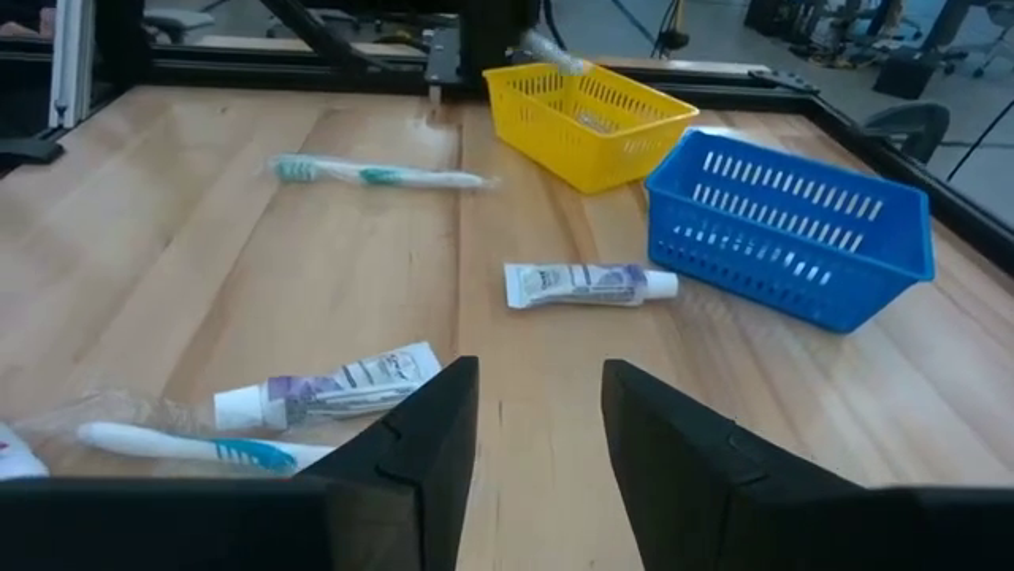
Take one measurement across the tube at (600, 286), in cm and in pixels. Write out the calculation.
Real size ≈ 10.0 cm
Edge pixels: (506, 286), (677, 286)
Size in pixels = 677 - 506 = 171 px
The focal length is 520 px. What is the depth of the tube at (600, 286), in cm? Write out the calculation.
Depth = focal length × real size / size in pixels = 520 × 10.0 / 171 = 30.4 cm
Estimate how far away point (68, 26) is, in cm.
44.2
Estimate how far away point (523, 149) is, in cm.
43.8
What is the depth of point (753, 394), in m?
0.260
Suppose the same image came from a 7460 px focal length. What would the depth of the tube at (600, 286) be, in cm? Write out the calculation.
Depth = focal length × real size / size in pixels = 7460 × 10.0 / 171 = 436.3 cm
